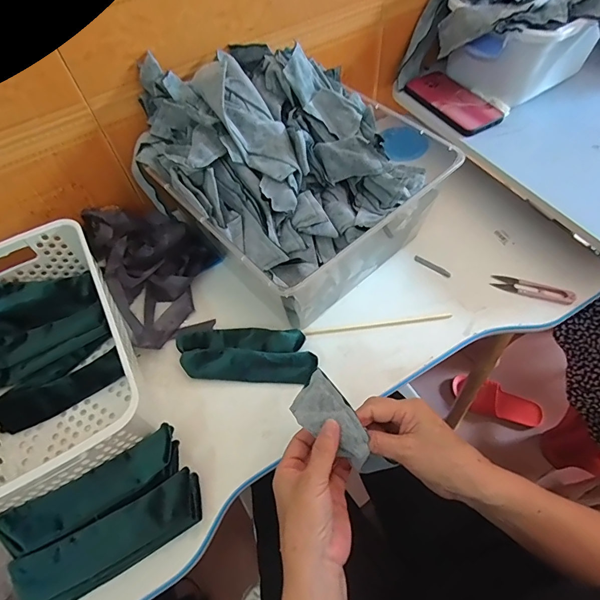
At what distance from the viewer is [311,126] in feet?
1.72

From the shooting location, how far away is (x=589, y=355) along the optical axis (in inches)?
32.12

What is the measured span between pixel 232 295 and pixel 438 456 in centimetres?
35.6

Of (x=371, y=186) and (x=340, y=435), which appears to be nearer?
(x=340, y=435)

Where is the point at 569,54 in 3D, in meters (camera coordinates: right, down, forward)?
(0.451, -0.411, 0.661)

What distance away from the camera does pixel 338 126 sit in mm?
517

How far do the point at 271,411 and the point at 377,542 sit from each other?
0.20 meters

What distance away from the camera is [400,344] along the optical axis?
1.648ft

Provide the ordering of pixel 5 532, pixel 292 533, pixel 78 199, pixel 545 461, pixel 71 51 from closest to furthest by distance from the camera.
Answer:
pixel 292 533 < pixel 5 532 < pixel 71 51 < pixel 78 199 < pixel 545 461

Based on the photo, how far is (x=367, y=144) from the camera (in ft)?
1.56

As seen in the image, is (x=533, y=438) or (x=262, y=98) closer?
(x=262, y=98)

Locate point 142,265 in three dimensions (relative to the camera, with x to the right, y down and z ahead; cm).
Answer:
(-22.6, -4.9, 56.7)

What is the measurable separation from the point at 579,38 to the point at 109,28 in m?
0.70

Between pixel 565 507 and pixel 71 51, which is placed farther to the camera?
pixel 71 51

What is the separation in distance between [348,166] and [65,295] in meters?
0.41

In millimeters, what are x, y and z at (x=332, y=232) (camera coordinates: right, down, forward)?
(40, -83, 485)

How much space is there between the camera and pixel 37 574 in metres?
0.38

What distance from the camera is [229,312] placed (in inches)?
22.21

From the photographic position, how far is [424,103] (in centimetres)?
66.0

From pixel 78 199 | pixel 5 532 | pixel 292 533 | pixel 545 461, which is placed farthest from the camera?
pixel 545 461

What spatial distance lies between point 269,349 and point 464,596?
0.34 metres

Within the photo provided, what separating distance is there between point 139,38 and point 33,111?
0.16 metres

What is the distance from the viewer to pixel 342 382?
0.50m
